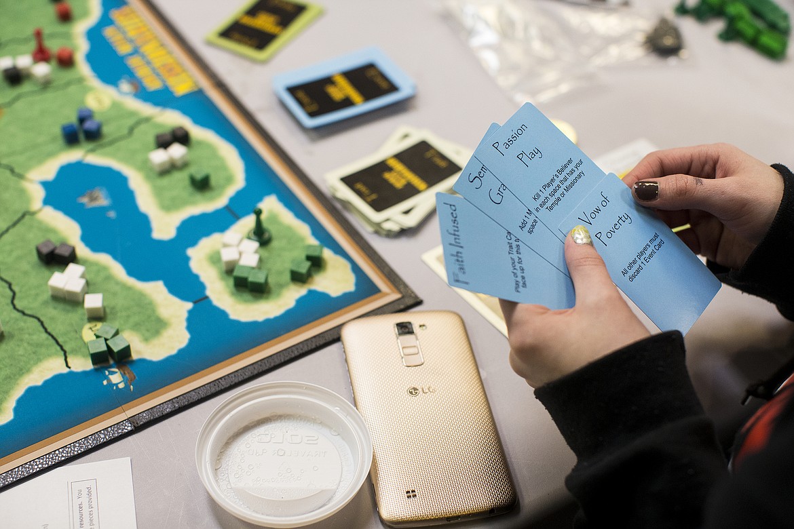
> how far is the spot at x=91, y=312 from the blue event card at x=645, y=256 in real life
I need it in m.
0.302 metres
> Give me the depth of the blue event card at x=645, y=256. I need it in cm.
53.1 centimetres
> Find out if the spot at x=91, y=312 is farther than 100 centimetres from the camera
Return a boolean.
false
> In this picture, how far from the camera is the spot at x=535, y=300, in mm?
501 millimetres
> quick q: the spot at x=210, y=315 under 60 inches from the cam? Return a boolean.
true
